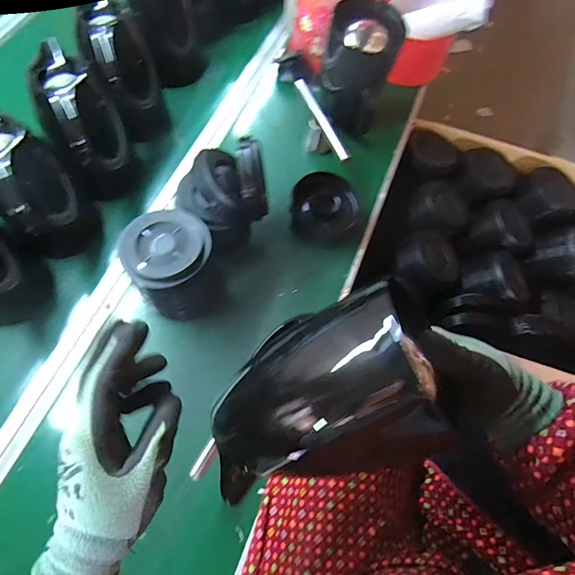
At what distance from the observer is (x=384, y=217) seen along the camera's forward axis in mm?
749

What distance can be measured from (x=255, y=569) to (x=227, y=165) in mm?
532

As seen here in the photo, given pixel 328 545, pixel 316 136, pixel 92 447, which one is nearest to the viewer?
pixel 92 447

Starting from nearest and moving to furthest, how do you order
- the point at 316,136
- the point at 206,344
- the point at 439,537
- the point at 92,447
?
the point at 92,447
the point at 439,537
the point at 206,344
the point at 316,136

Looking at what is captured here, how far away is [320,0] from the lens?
2.455 feet

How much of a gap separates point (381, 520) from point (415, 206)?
1.912 feet

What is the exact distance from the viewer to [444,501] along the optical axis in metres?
0.44

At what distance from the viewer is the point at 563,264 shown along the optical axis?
76.9cm

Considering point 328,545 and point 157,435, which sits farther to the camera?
point 328,545

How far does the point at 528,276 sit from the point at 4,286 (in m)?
0.92

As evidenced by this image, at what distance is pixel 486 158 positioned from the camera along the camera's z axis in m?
0.86

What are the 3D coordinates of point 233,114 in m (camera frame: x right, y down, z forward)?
(-0.113, -0.363, 0.810)

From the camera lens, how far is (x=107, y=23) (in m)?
0.59

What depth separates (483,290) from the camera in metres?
0.73

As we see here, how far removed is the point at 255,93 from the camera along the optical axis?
2.732 ft

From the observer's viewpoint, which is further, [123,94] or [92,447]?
[123,94]

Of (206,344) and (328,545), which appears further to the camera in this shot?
(206,344)

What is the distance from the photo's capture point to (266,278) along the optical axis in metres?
0.65

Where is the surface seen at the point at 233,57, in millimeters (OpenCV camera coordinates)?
(-122, -518, 875)

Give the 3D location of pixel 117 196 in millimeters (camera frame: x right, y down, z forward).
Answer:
(-298, -159, 666)

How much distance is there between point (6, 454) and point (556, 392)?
66.4 cm

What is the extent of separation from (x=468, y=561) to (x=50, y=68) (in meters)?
0.82

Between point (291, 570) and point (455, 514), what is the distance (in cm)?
19.5
